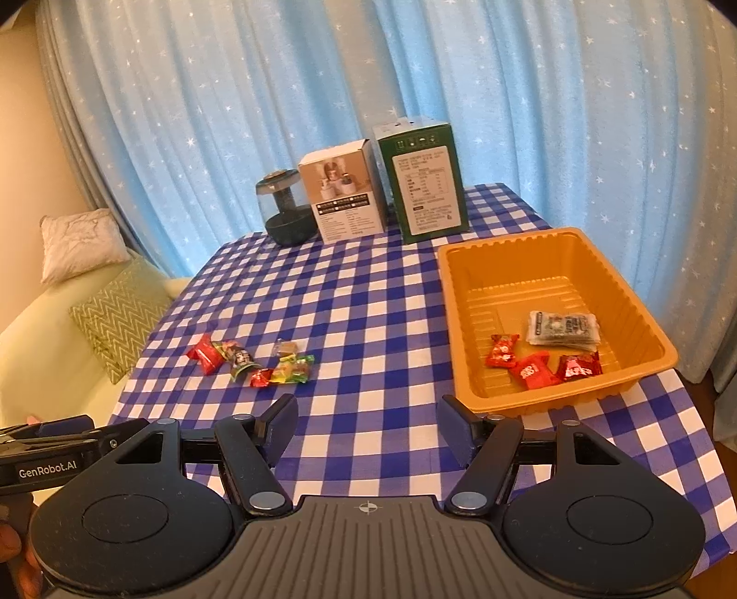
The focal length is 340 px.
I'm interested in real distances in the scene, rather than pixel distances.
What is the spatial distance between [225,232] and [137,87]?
727mm

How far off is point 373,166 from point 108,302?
45.39 inches

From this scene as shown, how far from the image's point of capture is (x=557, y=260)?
434mm

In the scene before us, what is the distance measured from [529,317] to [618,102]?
2.186 ft

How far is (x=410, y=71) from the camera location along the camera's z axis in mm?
719

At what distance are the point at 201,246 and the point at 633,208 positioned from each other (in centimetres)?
156.2

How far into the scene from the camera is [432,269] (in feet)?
1.76

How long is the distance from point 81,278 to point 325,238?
1.17m

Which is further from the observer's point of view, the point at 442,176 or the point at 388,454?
the point at 442,176

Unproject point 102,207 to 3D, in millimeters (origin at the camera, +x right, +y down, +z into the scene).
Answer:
(-1330, -562, 1276)

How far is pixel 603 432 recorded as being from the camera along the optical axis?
25.5 cm

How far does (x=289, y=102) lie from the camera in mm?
810

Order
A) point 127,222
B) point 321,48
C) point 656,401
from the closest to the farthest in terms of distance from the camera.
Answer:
point 656,401, point 321,48, point 127,222

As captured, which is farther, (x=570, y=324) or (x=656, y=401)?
(x=570, y=324)

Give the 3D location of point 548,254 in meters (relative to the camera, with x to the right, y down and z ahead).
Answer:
(0.255, -0.092, 0.433)

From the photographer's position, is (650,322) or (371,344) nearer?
(650,322)

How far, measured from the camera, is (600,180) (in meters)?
0.70

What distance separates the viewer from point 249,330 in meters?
0.54

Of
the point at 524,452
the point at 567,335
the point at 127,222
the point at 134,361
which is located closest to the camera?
the point at 524,452

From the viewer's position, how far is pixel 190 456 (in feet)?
0.26

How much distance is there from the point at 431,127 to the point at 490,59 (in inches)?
13.44

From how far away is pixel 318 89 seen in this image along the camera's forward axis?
0.81 metres

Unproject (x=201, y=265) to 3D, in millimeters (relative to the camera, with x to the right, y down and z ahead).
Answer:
(-736, -237, 1387)
